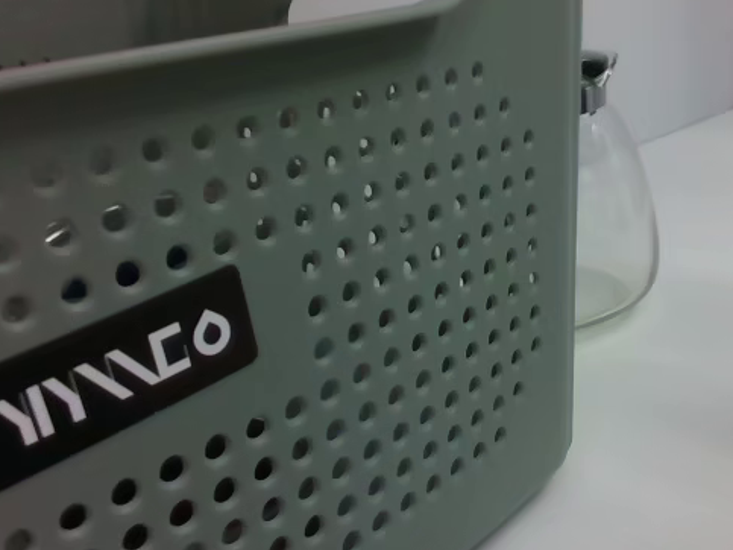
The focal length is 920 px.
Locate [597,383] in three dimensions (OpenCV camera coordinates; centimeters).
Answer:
(9.5, 4.5, 37.7)

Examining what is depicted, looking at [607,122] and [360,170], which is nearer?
[360,170]

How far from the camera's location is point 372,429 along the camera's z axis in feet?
0.73

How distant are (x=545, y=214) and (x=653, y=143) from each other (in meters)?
0.56

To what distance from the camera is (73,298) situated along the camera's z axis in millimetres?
164

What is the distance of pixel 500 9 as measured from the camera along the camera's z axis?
231mm

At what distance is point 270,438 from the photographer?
0.656 ft

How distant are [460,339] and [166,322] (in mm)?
91

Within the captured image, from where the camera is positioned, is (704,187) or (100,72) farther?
(704,187)

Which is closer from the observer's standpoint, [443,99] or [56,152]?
[56,152]

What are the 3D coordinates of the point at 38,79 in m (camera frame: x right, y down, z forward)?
(-0.050, -0.030, 0.147)

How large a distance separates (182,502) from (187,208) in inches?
2.33

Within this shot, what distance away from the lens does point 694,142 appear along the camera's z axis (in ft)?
2.53

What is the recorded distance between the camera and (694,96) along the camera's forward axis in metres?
0.82

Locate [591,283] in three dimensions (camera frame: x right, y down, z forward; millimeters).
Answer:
(107, 4, 439)

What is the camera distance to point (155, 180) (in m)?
0.17

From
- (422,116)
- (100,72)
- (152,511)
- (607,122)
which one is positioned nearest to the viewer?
(100,72)

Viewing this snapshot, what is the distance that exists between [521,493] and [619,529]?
0.03m

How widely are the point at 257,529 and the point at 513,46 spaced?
0.442ft

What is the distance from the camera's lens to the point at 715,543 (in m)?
0.27

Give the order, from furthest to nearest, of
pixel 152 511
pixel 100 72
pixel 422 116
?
1. pixel 422 116
2. pixel 152 511
3. pixel 100 72

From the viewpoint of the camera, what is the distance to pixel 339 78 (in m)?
0.20

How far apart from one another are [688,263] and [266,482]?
36.2cm
